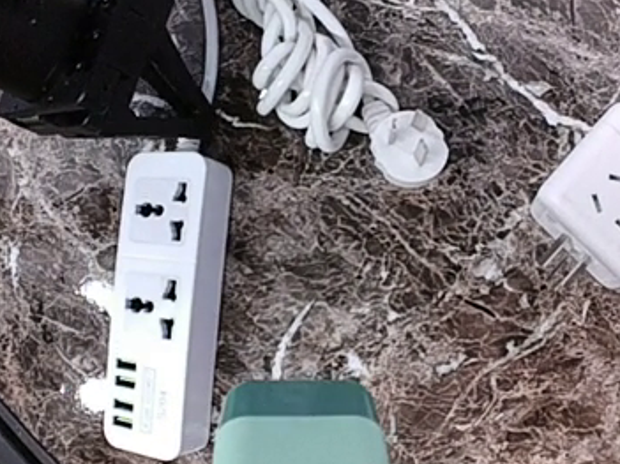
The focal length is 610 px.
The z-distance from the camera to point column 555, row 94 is 11.2in.
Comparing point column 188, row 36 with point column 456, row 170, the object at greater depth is point column 188, row 36.
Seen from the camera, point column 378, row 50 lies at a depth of 12.3in.
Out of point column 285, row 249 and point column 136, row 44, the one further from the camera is point column 285, row 249.
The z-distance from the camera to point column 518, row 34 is 11.6in.
